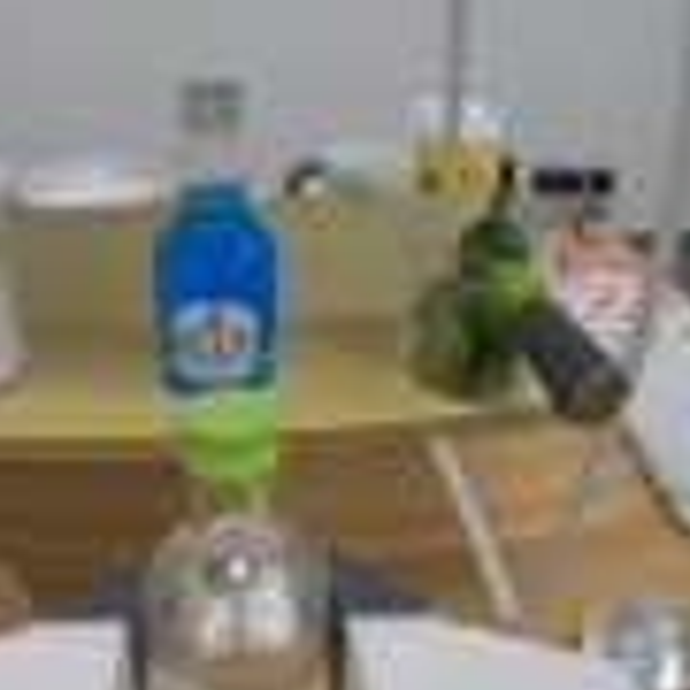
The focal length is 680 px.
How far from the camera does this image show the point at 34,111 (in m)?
1.76

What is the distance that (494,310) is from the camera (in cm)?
20.5

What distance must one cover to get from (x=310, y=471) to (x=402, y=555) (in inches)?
3.35

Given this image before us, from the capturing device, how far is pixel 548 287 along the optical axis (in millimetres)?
208

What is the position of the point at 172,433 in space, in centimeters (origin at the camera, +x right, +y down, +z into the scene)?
(-5.3, 2.9, 20.4)

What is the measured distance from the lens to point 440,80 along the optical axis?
198.8 cm

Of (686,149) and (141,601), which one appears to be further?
(686,149)

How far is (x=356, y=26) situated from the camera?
1.84 m

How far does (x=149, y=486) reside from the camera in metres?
0.39

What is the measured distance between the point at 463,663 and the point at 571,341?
0.11 metres

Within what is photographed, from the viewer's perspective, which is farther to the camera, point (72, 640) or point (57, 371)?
point (57, 371)

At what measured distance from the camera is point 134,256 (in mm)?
304

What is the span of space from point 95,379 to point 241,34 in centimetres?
181.6

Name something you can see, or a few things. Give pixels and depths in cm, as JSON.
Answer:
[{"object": "dark roll", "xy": [571, 364], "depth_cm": 16.9}, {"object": "blue bottle", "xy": [218, 287], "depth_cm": 19.5}]

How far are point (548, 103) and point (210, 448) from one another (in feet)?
7.50

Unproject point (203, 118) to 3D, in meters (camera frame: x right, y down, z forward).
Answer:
(-0.039, -0.064, 0.179)

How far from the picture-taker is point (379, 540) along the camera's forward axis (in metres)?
0.37

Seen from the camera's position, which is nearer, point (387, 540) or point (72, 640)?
point (72, 640)
